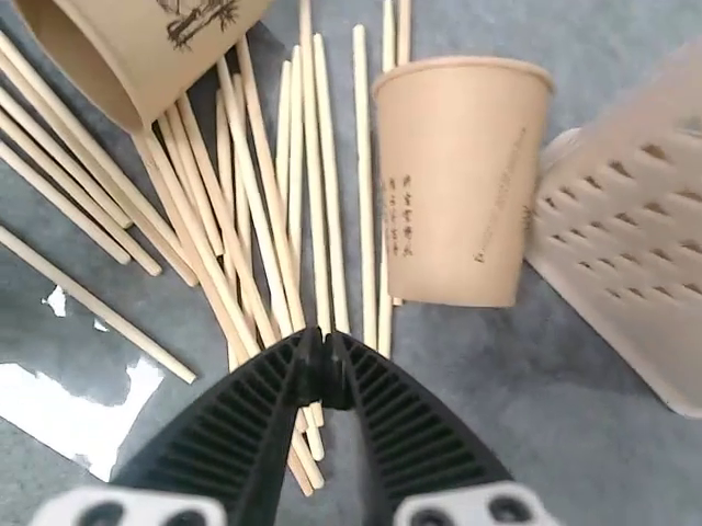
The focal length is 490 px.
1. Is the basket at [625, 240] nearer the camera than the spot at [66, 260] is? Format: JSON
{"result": true}
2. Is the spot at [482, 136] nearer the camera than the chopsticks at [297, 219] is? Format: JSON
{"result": true}
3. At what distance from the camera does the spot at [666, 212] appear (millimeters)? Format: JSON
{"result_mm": 151}
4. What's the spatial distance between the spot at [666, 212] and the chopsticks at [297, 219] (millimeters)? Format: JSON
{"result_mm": 151}
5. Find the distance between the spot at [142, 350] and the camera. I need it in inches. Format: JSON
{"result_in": 9.0}
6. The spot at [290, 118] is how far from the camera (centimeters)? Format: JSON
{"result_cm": 24.5}
